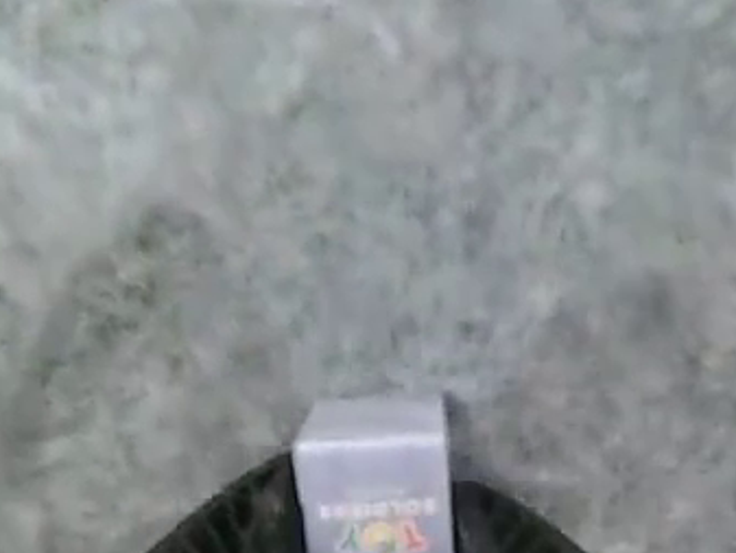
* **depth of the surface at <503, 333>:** 12.1 cm
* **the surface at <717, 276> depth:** 12.1 cm
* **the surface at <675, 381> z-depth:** 12.3 cm
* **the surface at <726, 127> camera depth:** 12.0 cm
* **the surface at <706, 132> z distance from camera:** 12.0 cm
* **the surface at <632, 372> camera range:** 12.2 cm
